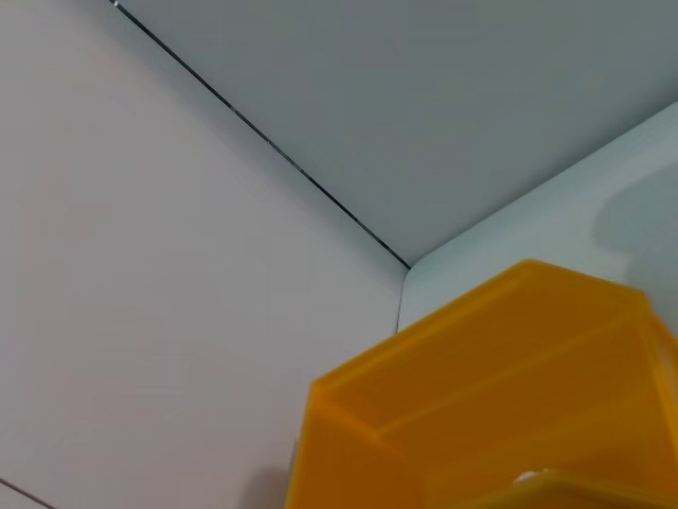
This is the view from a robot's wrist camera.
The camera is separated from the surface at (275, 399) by 19.7 inches.
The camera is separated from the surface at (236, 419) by 18.4 inches.
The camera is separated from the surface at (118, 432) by 15.8 inches.
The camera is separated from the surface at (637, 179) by 20.2 inches.
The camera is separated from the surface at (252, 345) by 20.1 inches.
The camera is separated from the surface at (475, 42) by 21.7 inches.
